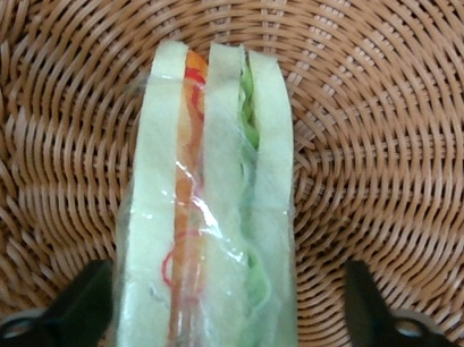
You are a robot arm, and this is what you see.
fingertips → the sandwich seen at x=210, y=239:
46 mm
